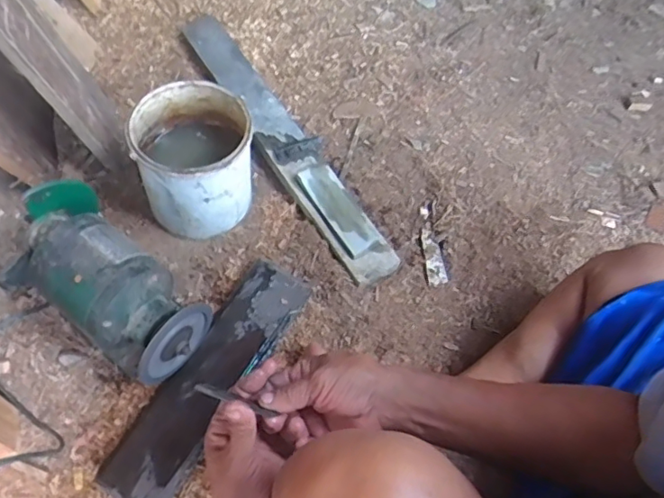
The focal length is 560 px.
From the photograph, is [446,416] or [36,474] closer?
[446,416]

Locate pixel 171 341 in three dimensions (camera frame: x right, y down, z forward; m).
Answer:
(-0.199, 0.115, 0.683)

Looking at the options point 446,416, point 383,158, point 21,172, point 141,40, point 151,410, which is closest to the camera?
point 446,416

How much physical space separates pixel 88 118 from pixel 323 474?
0.738 metres

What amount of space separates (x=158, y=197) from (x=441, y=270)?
0.448 meters

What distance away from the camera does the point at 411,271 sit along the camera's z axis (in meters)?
0.893

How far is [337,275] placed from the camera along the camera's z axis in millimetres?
863

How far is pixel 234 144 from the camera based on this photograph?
2.987 ft

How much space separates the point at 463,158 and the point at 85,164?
2.191 ft

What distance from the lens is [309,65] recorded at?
3.689ft

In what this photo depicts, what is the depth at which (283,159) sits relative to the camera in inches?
37.63

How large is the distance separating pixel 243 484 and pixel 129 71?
0.885 metres

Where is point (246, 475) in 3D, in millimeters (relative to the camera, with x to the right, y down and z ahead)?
(-75, 198, 488)

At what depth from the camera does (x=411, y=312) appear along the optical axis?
85.9 centimetres

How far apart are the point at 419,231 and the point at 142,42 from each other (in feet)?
2.263

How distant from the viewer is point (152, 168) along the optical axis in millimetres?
762

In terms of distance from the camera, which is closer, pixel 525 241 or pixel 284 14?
pixel 525 241

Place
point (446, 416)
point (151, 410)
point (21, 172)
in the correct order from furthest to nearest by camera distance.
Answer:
point (21, 172)
point (151, 410)
point (446, 416)

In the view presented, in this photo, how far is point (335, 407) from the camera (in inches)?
19.55

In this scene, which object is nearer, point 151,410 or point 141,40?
point 151,410

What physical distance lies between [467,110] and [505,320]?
16.51 inches

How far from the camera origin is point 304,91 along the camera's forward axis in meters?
1.081

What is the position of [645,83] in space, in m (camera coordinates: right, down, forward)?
(0.578, -0.308, 1.086)
